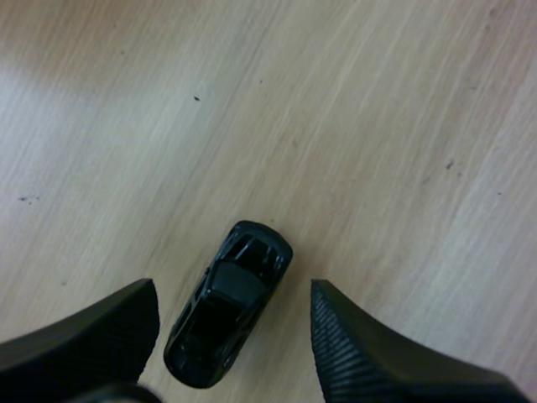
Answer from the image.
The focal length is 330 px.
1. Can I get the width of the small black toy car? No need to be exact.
Approximately 27 mm
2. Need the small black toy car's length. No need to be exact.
Approximately 68 mm
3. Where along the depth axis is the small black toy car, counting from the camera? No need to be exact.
Approximately 124 mm
